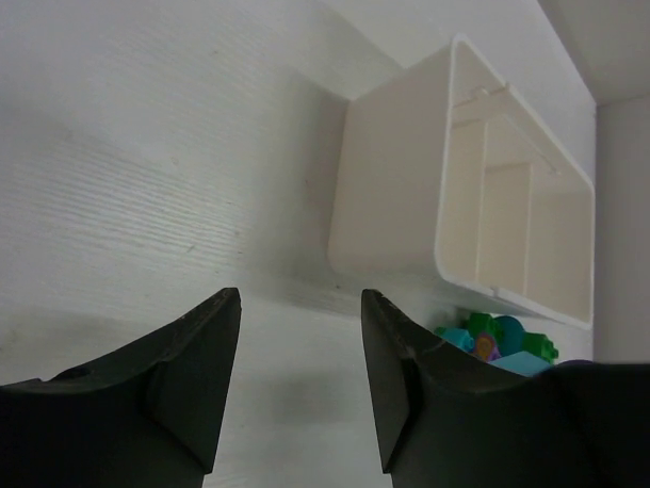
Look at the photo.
Query: Could you work out the distance between the surface at x=429, y=51 and the surface at x=94, y=69?
A. 0.30 m
B. 0.16 m
Result: A
Query: Tell me the distance from the viewpoint to the surface at x=227, y=339.
A. 0.23 m
B. 0.07 m
C. 0.04 m
D. 0.12 m
Result: D
Query: How far off is the surface at x=126, y=241 from whoever took this picture?
A. 0.19 m
B. 0.11 m
Result: A
